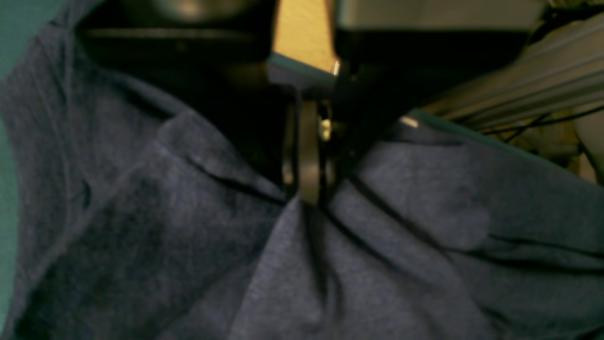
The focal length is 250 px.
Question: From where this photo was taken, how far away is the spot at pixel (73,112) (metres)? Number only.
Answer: 0.110

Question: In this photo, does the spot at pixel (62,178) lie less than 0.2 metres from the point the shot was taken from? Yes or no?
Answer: Yes

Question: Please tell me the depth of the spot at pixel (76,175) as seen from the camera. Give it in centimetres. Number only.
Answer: 11.3

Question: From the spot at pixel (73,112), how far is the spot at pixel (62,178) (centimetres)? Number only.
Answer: 2.9

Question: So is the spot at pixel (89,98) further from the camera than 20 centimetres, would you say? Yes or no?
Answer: No

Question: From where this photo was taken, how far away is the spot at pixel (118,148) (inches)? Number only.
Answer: 4.3

